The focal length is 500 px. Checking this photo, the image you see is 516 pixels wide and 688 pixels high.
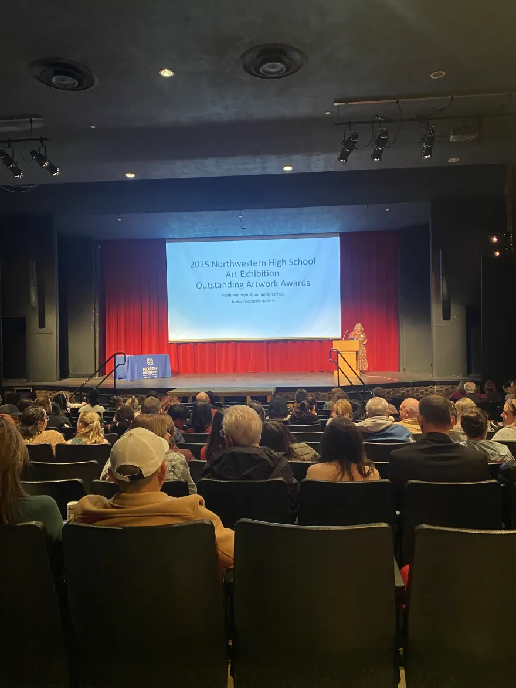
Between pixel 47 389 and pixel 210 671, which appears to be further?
pixel 47 389

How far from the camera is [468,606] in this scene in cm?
142

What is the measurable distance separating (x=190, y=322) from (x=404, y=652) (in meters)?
12.0

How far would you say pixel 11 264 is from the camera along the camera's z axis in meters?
11.4

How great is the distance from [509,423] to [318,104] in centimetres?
465

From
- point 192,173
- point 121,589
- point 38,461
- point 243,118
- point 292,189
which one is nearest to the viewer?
point 121,589

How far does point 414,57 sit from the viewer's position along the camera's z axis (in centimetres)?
533

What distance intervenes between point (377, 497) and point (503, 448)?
1.25 m

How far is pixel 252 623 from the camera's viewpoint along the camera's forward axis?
4.84ft

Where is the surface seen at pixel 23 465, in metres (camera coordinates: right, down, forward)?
(-0.86, 0.45, 1.82)

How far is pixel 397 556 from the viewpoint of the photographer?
2414mm

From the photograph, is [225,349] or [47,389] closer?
[47,389]

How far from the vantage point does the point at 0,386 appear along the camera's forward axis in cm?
1028

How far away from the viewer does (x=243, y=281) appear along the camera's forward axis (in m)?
12.8

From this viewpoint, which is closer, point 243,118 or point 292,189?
point 243,118

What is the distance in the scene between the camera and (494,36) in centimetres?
490

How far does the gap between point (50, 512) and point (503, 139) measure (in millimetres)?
8173

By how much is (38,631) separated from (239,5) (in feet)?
15.9

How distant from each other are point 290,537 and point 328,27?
4918 mm

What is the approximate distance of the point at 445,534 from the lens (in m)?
1.40

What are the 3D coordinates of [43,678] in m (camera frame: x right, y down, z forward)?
(-0.68, 1.06, 1.59)

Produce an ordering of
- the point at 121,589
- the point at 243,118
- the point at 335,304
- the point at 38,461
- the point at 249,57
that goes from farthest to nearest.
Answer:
the point at 335,304 → the point at 243,118 → the point at 249,57 → the point at 38,461 → the point at 121,589

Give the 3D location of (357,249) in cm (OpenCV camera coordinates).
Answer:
(265, -252, 1327)
